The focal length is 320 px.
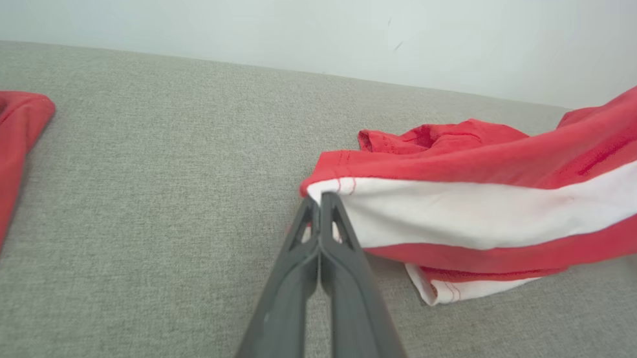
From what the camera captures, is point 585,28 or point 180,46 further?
point 585,28

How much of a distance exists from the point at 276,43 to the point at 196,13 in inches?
4.72

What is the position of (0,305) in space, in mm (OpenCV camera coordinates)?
(-132, 53, 124)

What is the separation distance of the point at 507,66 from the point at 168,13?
0.607m

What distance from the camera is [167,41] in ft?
1.463

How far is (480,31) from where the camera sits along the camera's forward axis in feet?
1.782

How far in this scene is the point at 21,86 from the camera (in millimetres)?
222

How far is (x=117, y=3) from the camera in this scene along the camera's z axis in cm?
39.9

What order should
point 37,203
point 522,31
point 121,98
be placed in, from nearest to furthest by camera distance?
point 37,203 → point 121,98 → point 522,31

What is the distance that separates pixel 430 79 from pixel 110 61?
20.24 inches

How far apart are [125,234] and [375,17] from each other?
47.3 centimetres

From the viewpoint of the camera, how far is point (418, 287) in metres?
0.176

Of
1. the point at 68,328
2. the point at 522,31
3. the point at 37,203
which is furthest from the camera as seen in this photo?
the point at 522,31

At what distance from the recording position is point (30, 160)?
174 millimetres

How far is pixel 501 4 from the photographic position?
0.515 meters

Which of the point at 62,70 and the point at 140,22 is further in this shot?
the point at 140,22

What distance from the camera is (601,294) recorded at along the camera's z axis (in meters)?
0.210

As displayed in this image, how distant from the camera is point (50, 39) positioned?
0.408 meters

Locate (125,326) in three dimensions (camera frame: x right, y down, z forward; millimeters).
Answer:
(-82, 62, 131)

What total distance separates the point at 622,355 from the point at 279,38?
19.79 inches

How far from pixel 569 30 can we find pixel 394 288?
0.682 metres

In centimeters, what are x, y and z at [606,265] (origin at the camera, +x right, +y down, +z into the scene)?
(21.3, 6.5, 23.1)

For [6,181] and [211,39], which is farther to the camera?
[211,39]
